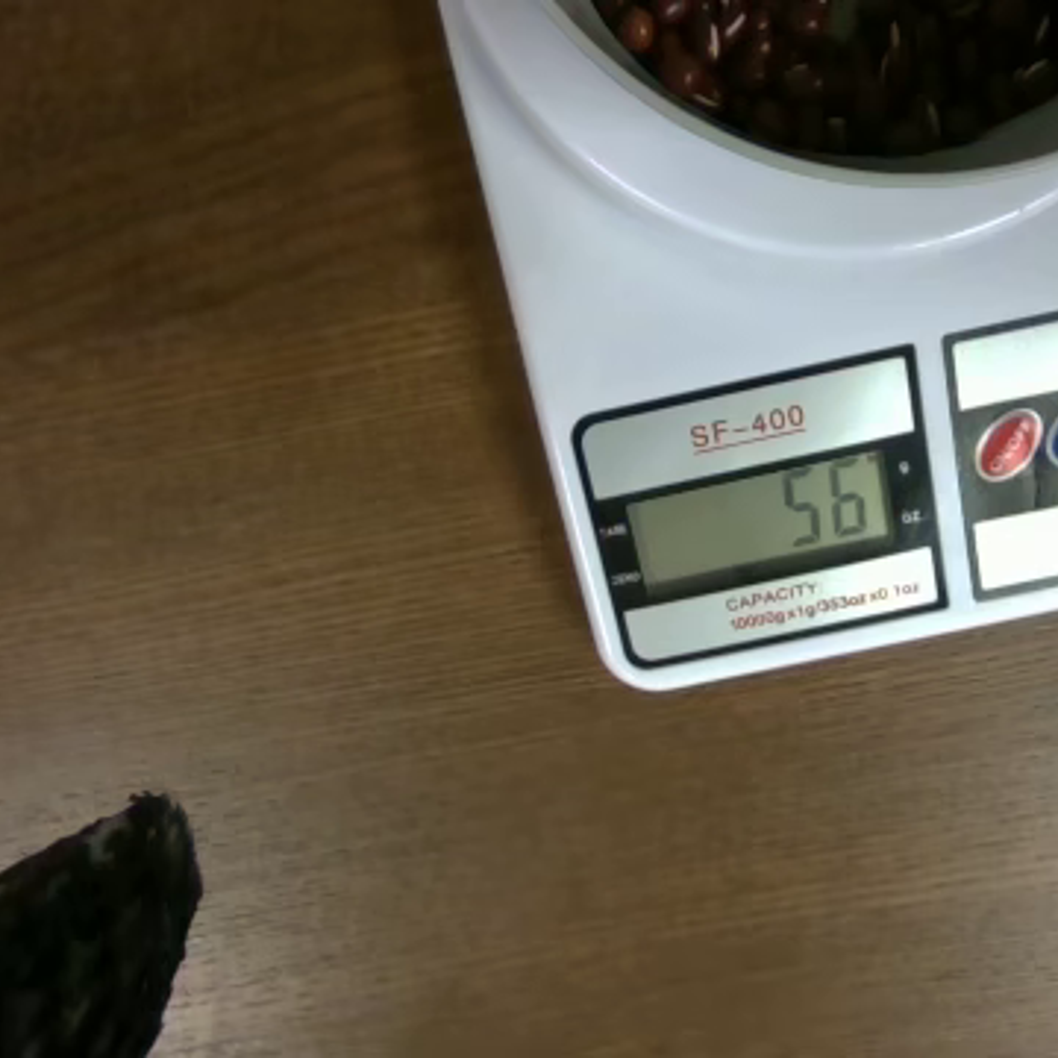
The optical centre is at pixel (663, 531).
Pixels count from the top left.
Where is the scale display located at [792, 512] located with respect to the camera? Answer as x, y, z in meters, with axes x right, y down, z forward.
(0.026, -0.004, 0.194)
